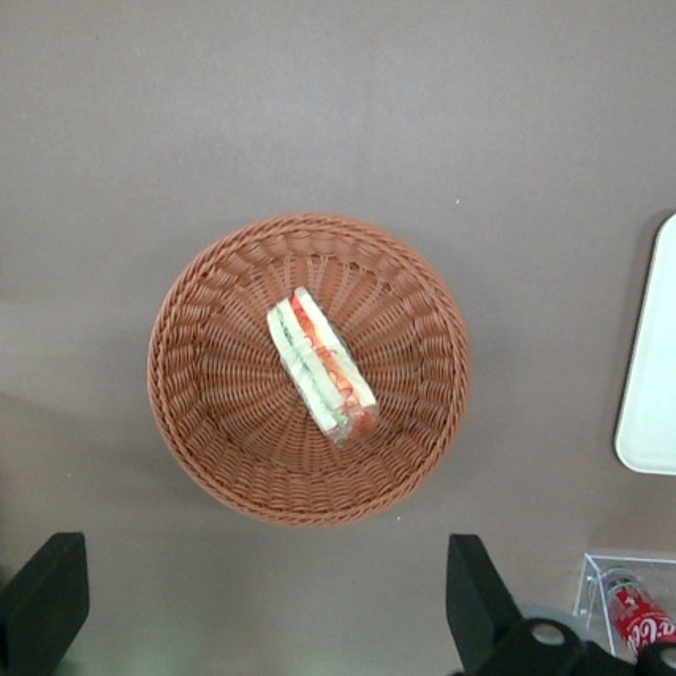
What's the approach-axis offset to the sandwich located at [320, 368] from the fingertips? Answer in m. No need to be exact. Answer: Approximately 0.34 m.
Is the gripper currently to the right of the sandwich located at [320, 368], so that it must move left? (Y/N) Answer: N.
